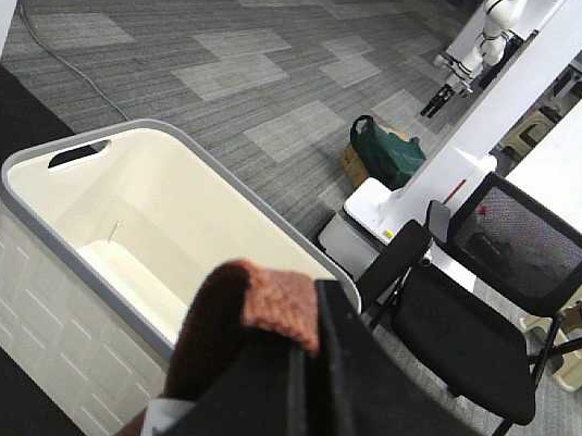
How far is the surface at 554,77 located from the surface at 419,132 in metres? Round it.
2.2 m
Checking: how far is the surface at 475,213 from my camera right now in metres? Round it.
1.7 m
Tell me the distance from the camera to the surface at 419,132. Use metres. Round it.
3.9 m
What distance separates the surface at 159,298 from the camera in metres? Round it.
0.7 m
